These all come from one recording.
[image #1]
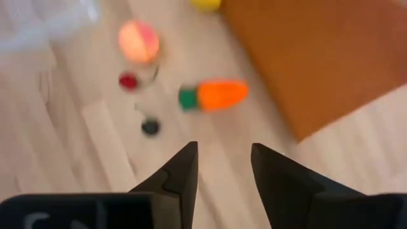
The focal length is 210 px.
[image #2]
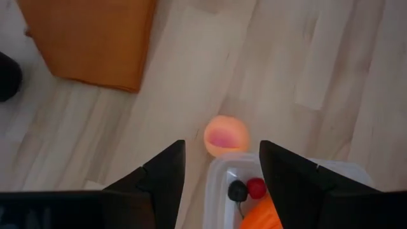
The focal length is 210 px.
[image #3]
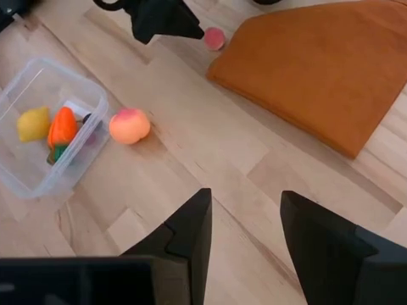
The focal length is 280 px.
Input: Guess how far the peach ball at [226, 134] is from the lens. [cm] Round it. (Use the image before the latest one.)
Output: 23
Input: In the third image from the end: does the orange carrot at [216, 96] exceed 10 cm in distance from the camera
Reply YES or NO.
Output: YES
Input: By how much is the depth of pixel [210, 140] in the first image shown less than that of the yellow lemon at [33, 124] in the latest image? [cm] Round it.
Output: 11
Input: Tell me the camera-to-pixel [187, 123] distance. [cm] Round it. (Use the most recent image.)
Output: 40
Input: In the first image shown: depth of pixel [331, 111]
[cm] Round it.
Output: 29
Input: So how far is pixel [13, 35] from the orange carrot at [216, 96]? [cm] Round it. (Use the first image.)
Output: 33
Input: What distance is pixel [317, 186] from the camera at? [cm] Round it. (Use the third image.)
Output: 32
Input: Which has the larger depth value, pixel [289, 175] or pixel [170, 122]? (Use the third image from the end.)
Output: pixel [170, 122]
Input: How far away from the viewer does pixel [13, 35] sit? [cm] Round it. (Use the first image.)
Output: 32
